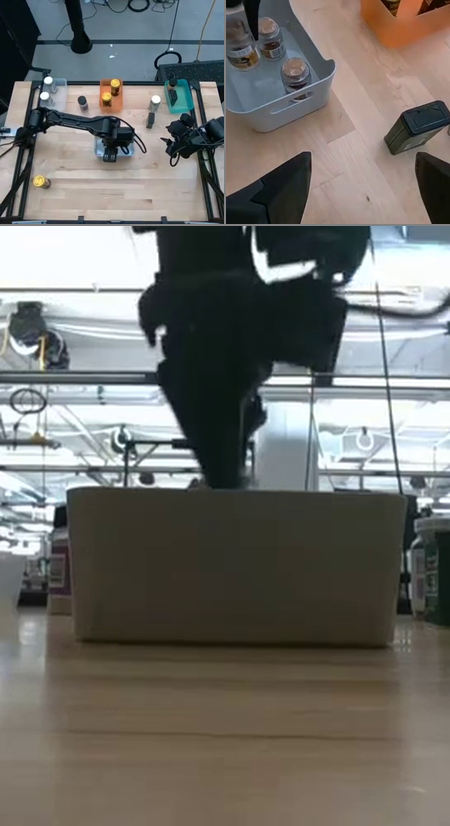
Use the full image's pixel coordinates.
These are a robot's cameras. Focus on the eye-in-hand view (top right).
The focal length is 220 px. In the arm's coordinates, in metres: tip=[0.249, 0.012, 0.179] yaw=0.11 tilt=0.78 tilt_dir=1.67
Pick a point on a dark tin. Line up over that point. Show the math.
Dark tin: pixel (417, 126)
Where the gripper would land: (349, 196)
Error right in the picture ≈ 0.073 m
Error up in the picture ≈ 0.067 m
Picture right, in the arm's axes = (cos(yaw), sin(yaw)) = (cos(0.11), sin(0.11)) = (0.994, 0.110)
Picture up, in the arm's axes = (-sin(yaw), cos(yaw)) = (-0.110, 0.994)
Move = error right * picture right + error up * picture up = 0.073 * (0.994, 0.110) + 0.067 * (-0.110, 0.994) = (0.065, 0.075) m
New position = tip + move = (0.249, 0.012) + (0.065, 0.075) = (0.314, 0.087) m
Distance to move = sqrt(0.065^2 + 0.075^2) = 0.099 m
Lined up to begin with (within 0.02 m)? 0.099 >= 0.02, so no
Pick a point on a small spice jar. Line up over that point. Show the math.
Small spice jar: pixel (236, 45)
Where the gripper would land: (349, 196)
Error right in the picture ≈ -0.134 m
Error up in the picture ≈ 0.158 m
Picture right, in the arm's axes = (cos(yaw), sin(yaw)) = (cos(0.11), sin(0.11)) = (0.994, 0.110)
Picture up, in the arm's axes = (-sin(yaw), cos(yaw)) = (-0.110, 0.994)
Move = error right * picture right + error up * picture up = -0.134 * (0.994, 0.110) + 0.158 * (-0.110, 0.994) = (-0.151, 0.142) m
New position = tip + move = (0.249, 0.012) + (-0.151, 0.142) = (0.098, 0.154) m
Distance to move = sqrt((-0.151)^2 + 0.142^2) = 0.207 m
Lined up to begin with (within 0.02 m)? 0.207 >= 0.02, so no
